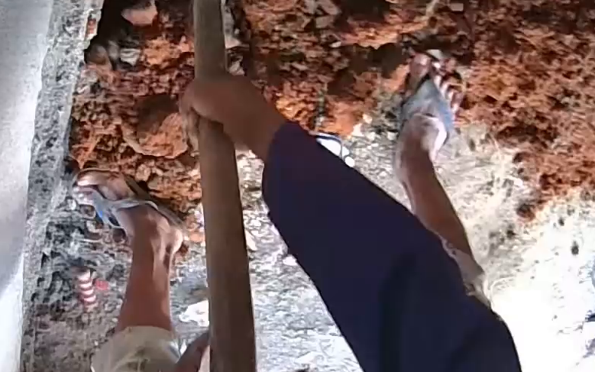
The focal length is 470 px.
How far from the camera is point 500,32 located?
72.7cm

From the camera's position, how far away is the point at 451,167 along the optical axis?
93.2 cm

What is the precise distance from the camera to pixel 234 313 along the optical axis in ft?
1.084

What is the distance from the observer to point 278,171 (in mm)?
400

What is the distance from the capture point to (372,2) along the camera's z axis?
74.5cm

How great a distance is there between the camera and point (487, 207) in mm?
1030

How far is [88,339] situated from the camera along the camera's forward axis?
3.474 feet

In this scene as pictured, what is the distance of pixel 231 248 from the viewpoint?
369 millimetres

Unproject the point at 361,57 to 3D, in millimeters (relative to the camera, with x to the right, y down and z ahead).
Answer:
(111, -205, 742)

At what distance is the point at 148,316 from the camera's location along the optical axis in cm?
69.3
